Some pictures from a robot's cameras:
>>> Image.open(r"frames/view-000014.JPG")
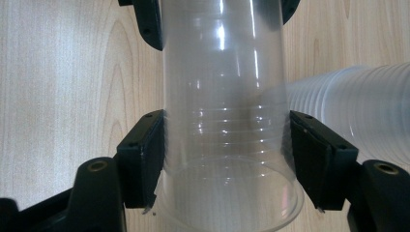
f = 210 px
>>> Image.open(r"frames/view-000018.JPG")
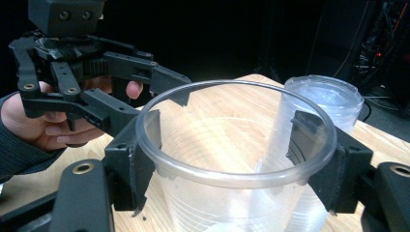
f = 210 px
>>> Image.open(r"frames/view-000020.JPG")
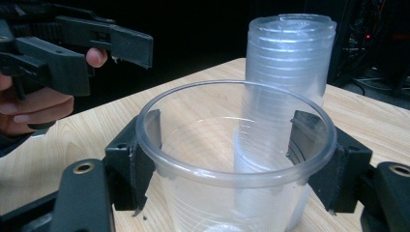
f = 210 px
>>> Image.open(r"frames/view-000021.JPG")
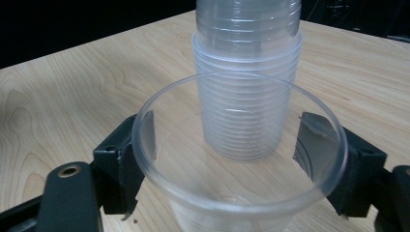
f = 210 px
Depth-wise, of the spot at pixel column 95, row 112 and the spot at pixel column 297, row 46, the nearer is the spot at pixel column 297, row 46.
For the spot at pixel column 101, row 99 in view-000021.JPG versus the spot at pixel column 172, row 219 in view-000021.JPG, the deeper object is the spot at pixel column 101, row 99 in view-000021.JPG.
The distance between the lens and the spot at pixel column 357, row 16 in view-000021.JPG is 61.5 in.
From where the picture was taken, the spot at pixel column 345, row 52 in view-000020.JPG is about 55.8 in away.
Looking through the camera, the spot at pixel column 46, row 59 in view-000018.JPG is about 6.3 in away.
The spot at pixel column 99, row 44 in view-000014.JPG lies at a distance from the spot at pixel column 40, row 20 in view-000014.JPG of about 1.8 in.
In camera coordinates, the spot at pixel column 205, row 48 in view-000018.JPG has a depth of 42.0 in.
